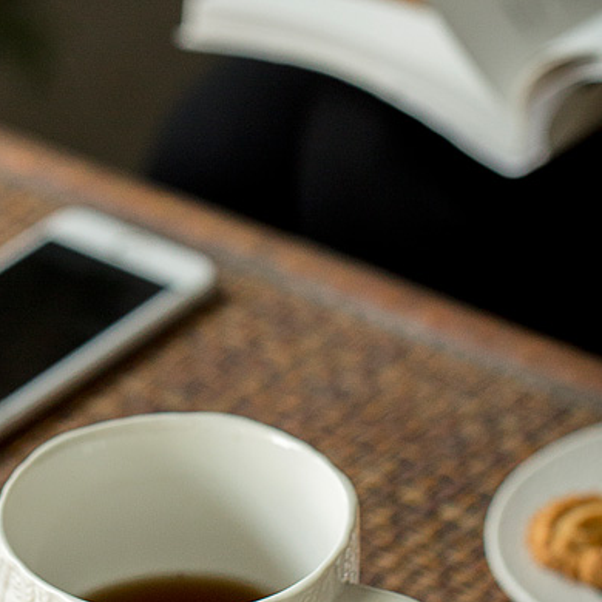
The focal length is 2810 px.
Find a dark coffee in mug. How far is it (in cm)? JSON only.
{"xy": [178, 593], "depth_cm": 71.9}
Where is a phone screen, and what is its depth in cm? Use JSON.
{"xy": [10, 326], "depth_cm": 89.5}
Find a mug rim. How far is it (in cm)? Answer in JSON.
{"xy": [178, 415], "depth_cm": 71.9}
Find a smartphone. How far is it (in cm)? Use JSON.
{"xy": [13, 334], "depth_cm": 89.1}
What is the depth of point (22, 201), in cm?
97.2
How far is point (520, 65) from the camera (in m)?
1.006
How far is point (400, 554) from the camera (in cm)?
80.7
